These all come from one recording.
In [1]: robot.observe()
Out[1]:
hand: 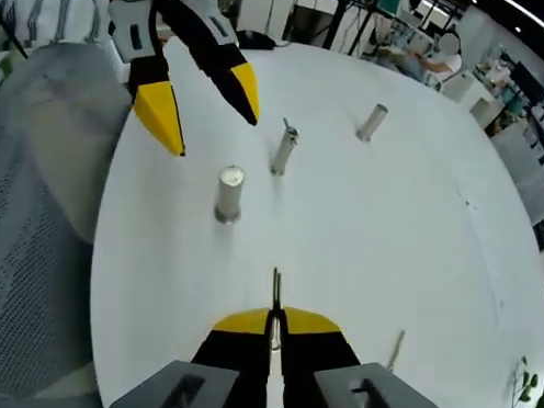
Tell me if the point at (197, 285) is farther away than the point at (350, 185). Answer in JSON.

{"answer": false}

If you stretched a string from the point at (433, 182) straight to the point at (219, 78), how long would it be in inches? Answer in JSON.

{"answer_in": 14.7}

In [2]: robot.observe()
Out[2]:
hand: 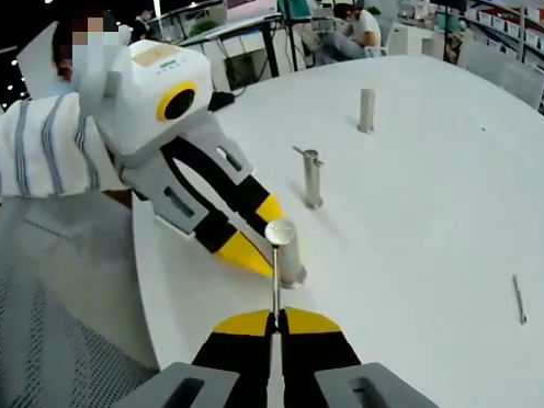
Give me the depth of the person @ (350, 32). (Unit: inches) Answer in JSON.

{"answer_in": 67.7}

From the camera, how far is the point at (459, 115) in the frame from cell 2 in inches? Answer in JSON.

{"answer_in": 12.8}

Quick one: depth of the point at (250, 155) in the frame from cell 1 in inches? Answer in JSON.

{"answer_in": 10.6}

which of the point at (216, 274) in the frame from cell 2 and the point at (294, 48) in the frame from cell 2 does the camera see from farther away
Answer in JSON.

{"answer": "point at (294, 48) in the frame from cell 2"}

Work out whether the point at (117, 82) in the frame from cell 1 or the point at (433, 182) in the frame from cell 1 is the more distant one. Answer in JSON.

{"answer": "point at (433, 182) in the frame from cell 1"}

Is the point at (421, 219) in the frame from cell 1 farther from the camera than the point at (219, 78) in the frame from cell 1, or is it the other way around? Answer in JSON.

{"answer": "point at (421, 219) in the frame from cell 1"}

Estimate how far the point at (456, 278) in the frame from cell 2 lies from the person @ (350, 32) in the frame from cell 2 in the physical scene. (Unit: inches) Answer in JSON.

{"answer_in": 95.4}

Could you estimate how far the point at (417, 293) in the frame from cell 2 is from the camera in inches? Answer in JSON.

{"answer_in": 5.9}

